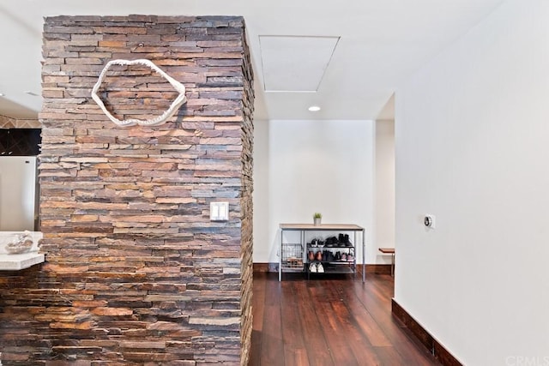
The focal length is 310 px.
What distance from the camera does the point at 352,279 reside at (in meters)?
4.27

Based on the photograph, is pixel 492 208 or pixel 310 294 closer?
pixel 492 208

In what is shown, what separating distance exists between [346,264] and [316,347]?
215 cm

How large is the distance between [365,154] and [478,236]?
291 cm

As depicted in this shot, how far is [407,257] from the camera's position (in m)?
2.83

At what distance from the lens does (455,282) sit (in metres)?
2.11

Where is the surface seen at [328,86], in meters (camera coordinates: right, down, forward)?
(0.55, -0.99, 3.16)

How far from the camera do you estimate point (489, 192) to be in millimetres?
1809

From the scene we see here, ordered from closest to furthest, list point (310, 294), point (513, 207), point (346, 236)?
point (513, 207)
point (310, 294)
point (346, 236)

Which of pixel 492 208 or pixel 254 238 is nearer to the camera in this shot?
pixel 492 208

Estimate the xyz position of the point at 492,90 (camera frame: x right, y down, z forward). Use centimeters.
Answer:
(126, -54, 178)

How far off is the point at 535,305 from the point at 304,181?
11.0 feet

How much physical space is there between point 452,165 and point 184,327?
6.82 ft

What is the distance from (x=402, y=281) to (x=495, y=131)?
1.71 meters

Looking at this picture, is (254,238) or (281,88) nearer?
(281,88)

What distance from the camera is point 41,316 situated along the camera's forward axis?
1863 mm

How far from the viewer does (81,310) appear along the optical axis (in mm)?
1866

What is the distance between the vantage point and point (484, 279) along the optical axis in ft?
6.03

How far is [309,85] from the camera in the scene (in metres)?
3.10

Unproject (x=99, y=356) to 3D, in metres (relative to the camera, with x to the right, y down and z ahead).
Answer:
(-1.05, 1.04, 1.86)

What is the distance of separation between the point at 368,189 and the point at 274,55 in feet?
9.57

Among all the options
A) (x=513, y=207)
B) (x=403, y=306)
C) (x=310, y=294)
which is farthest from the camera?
(x=310, y=294)

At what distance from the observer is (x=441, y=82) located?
232 centimetres
